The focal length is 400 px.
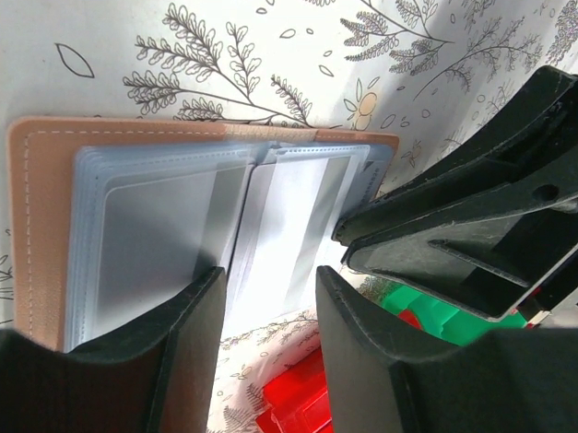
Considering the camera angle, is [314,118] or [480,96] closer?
[314,118]

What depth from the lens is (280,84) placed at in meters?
0.131

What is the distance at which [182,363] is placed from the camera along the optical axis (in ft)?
0.262

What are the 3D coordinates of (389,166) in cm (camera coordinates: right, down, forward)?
(5.2, -2.6, 20.7)

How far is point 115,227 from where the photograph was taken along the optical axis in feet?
0.372

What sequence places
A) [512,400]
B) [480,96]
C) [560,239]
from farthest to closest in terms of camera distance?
1. [480,96]
2. [560,239]
3. [512,400]

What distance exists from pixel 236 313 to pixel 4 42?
137mm

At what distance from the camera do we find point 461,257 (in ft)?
0.561

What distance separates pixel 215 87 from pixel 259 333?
0.475 ft

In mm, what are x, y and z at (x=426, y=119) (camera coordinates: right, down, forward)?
(70, -50, 206)

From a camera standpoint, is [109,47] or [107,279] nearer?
[109,47]

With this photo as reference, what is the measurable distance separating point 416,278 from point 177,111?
0.130 metres

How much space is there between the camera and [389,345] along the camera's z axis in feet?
0.241

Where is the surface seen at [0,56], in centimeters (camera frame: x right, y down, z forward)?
(-6.0, -3.3, 7.9)

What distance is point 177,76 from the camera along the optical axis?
0.107 meters

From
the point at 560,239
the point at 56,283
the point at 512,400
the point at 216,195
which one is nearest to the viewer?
the point at 512,400

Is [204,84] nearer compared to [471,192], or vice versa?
[204,84]

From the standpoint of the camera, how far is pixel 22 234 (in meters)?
0.100

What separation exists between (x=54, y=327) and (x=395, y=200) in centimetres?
14.1

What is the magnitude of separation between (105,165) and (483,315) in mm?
171

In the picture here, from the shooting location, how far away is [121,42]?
9.3cm

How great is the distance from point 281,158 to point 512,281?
114mm

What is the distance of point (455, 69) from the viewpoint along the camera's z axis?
198 millimetres
